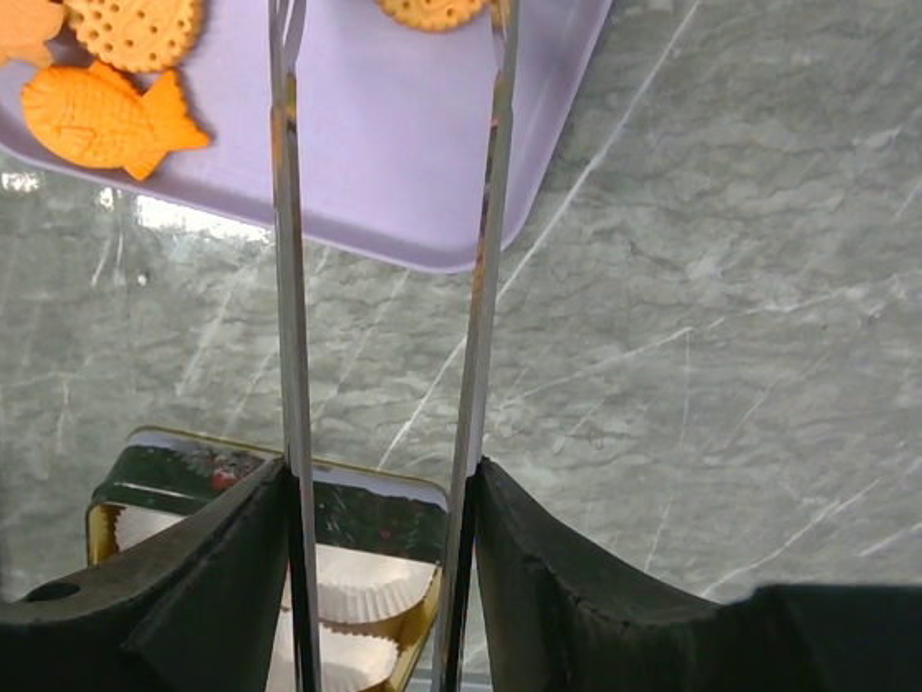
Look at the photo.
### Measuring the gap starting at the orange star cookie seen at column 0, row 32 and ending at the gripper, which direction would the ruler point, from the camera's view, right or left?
Right

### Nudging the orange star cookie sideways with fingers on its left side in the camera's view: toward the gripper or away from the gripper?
Toward the gripper

